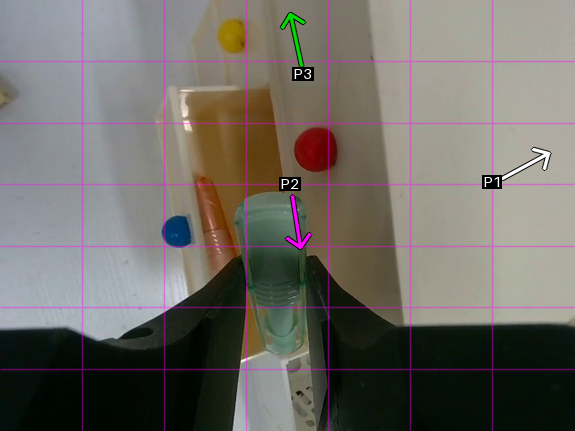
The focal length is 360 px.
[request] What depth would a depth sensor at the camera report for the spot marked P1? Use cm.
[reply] Roughly 16.1 cm
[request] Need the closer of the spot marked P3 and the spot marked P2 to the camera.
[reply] The spot marked P2
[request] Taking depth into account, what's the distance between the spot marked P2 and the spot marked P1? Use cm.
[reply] Roughly 12.4 cm
